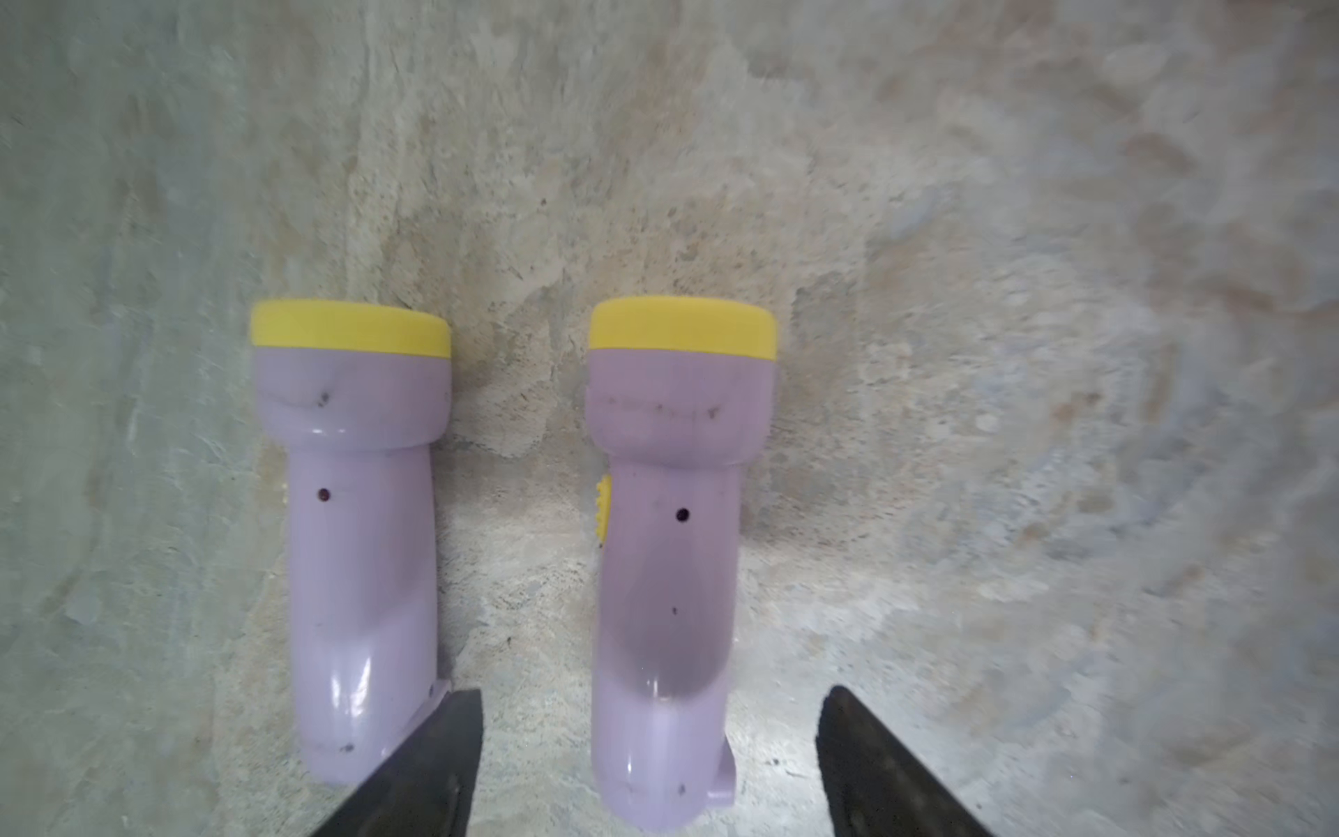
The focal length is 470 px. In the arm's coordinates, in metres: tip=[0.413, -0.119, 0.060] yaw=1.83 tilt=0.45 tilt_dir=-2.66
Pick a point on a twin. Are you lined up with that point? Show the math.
Twin: at (356, 544)
Going straight down, the gripper lands at: (659, 663)
Error right in the picture: about -0.078 m
Error up in the picture: about 0.025 m
Picture right, in the arm's axes = (cos(yaw), sin(yaw)) = (cos(1.83), sin(1.83)) = (-0.256, 0.967)
Picture up, in the arm's axes = (-sin(yaw), cos(yaw)) = (-0.967, -0.256)
Move = error right * picture right + error up * picture up = -0.078 * (-0.256, 0.967) + 0.025 * (-0.967, -0.256) = (-0.004, -0.082) m
Target = tip + move = (0.413, -0.119) + (-0.004, -0.082) = (0.409, -0.201) m
Length of the move = sqrt((-0.004)^2 + (-0.082)^2) = 0.082 m
Lined up (within 0.02 m)? 0.082 >= 0.02, so no
